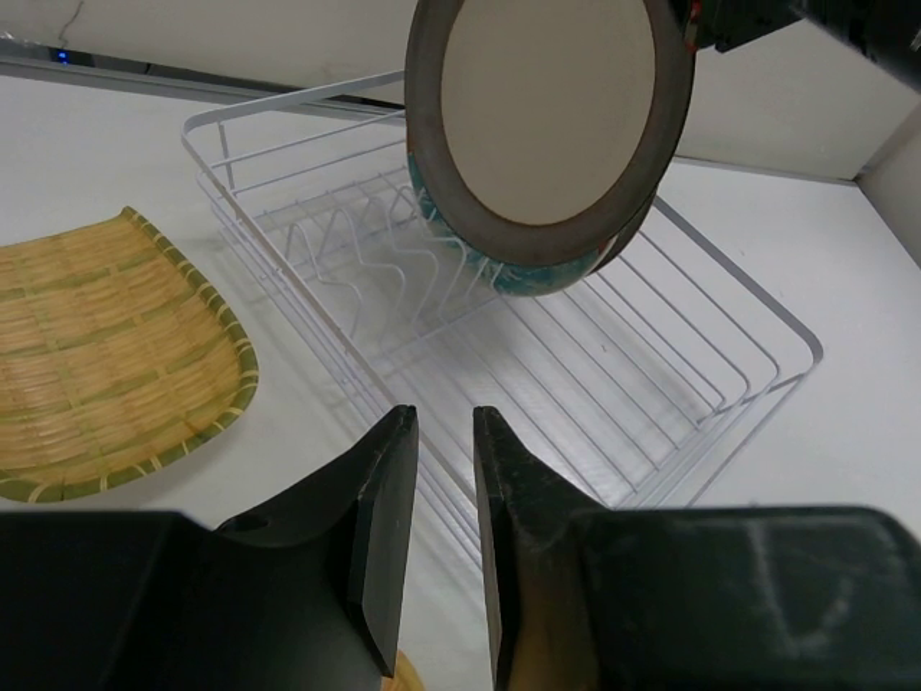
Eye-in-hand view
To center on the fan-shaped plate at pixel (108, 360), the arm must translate left.
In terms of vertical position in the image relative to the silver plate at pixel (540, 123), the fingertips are further down.
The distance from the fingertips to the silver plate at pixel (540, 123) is 25 centimeters.
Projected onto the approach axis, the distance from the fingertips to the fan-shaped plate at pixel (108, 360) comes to 16 centimeters.
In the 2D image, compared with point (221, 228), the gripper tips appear lower.
